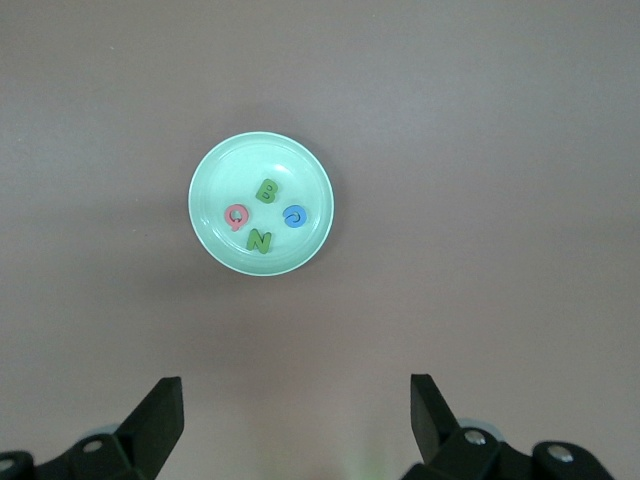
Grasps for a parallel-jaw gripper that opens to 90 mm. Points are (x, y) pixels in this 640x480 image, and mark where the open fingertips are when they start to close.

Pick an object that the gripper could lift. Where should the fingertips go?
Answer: [[185, 196], [219, 200]]

